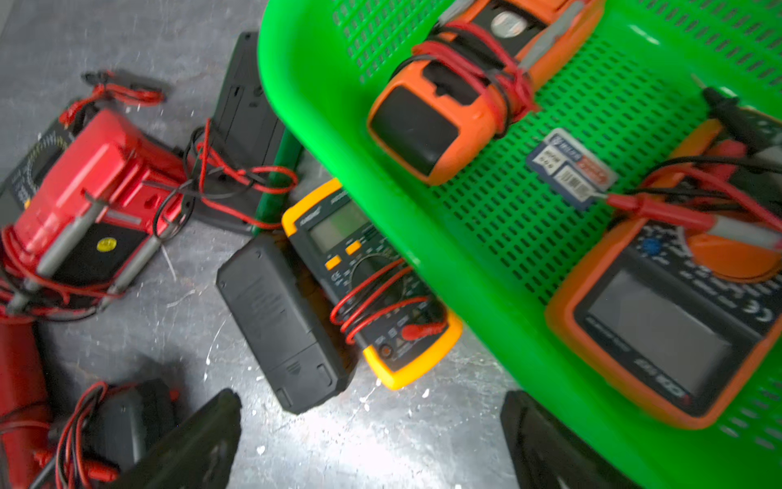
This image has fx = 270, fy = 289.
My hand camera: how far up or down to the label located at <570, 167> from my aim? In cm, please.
4.6 up
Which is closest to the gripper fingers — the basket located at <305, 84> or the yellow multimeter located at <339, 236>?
yellow multimeter
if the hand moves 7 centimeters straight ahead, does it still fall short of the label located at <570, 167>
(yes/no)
yes
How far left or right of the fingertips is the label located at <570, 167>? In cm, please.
14.2 to the right
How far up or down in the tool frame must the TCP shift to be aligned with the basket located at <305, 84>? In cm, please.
9.4 up
